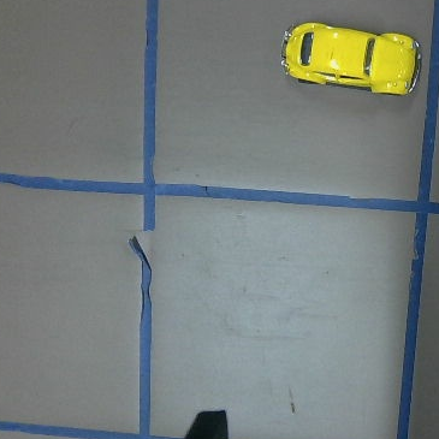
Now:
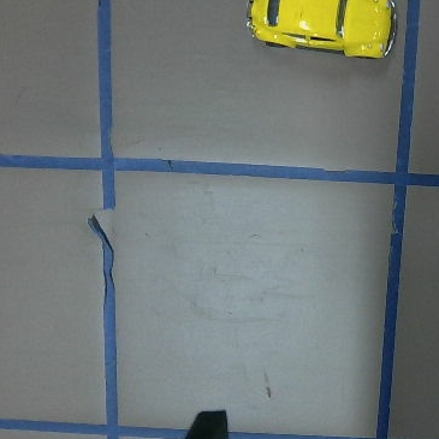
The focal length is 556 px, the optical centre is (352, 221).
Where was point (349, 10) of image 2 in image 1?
[376, 51]
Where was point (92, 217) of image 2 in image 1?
[133, 237]
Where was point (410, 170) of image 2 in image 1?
[431, 199]
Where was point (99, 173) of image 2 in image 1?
[141, 197]
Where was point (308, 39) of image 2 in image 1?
[337, 77]
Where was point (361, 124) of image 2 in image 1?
[386, 155]
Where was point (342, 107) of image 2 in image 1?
[368, 139]
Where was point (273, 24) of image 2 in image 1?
[306, 63]
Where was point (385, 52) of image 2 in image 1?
[409, 89]
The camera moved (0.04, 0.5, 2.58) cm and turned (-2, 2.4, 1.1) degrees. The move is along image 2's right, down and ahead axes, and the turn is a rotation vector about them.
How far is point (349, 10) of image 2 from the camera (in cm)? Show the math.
Match in image 1: (376, 51)
Lens distortion: small
Without the rotation = (376, 51) rotated by (2, -2.4, -1.1) degrees = (349, 29)
Shift in y = 29 − 10 = 19 px
Pixels from centre = 29 − 221 = -192 px
Depth = (focal length × move down − pixels from centre × move ahead) ÷ shift = (556 × 0.5 − (-192) × 2.58) ÷ 19 = (278 − (-495.36)) ÷ 19 = 773.36 ÷ 19 = 40.7 cm
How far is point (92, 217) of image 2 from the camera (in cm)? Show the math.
Match in image 1: (133, 237)
Lens distortion: small
Without the rotation = (133, 237) rotated by (2, -2.4, -1.1) degrees = (106, 222)
Shift in x = 106 − 92 = 14 px
Pixels from centre = 106 − 352 = -246 px
Depth = (focal length × move right − pixels from centre × move ahead) ÷ shift = (556 × 0.04 − (-246) × 2.58) ÷ 14 = (22.24 − (-634.68)) ÷ 14 = 656.92 ÷ 14 = 46.9 cm
